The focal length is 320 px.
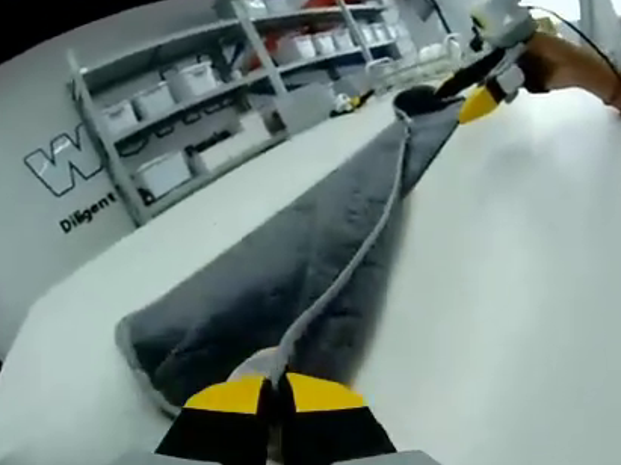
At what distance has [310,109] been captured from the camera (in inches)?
96.87

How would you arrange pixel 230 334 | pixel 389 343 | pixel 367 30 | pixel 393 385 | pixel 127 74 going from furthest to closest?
pixel 367 30, pixel 127 74, pixel 230 334, pixel 389 343, pixel 393 385

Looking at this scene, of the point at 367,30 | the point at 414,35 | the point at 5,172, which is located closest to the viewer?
the point at 5,172

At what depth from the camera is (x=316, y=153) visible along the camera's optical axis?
73.3 centimetres

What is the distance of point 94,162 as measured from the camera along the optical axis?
2.143 meters

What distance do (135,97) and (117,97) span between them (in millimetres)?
507

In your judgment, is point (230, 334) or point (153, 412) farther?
point (230, 334)

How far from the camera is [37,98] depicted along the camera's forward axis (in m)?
1.743

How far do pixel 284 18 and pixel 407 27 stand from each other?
3.046 m

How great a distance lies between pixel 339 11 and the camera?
10.424 feet

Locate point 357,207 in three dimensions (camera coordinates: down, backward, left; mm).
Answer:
(-25, -321, -47)

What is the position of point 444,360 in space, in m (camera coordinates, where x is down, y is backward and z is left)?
(0.056, -0.128, -0.062)

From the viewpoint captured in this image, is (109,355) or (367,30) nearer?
(109,355)

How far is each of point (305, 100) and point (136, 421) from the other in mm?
2578

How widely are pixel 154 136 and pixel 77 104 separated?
777 millimetres

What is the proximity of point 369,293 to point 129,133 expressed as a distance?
87.97 inches

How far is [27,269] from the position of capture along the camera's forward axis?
5.713 feet

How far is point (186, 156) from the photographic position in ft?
8.813

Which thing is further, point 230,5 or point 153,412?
point 230,5

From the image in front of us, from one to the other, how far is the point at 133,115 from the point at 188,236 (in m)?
1.966

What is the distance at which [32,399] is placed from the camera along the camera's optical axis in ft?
0.694

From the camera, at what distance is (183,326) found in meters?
0.237

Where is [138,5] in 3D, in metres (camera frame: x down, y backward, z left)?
(-2.284, -2.237, 1.616)
